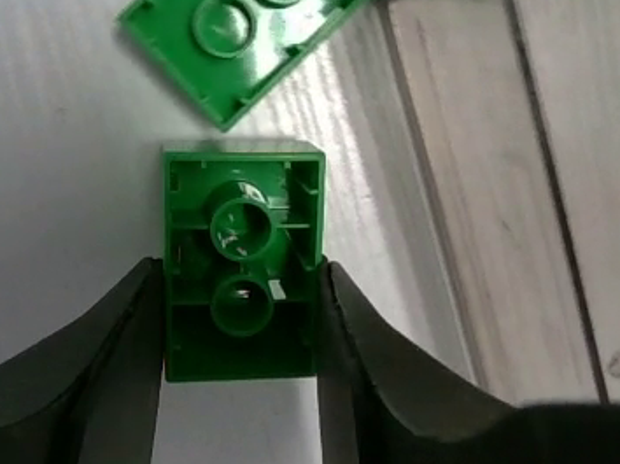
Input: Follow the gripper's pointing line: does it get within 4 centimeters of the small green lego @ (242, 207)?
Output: Yep.
